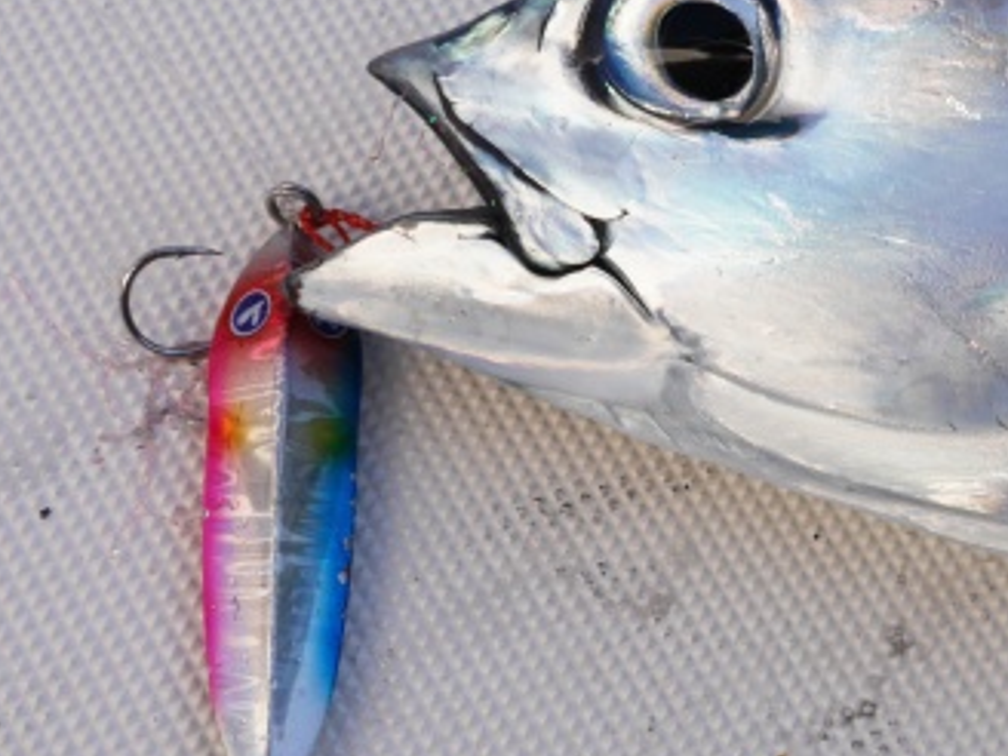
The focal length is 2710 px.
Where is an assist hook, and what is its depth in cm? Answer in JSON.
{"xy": [281, 213], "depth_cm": 32.0}
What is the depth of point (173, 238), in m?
0.33
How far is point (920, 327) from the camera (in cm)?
27.5
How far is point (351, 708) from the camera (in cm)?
31.9
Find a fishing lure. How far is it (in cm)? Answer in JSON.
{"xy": [271, 502], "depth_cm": 31.2}
